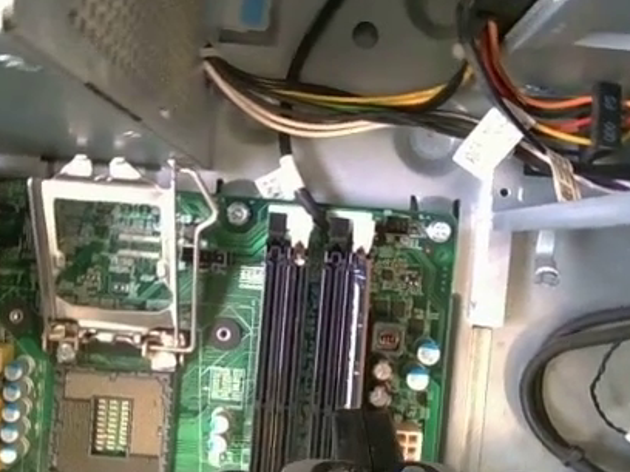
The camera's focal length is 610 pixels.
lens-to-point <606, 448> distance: 23.4 cm.
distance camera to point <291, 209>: 21.5 cm.
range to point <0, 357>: 21.1 cm.
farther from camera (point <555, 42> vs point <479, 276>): Point <479, 276>.
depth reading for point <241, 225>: 21.9 cm.
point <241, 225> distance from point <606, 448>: 16.6 cm.
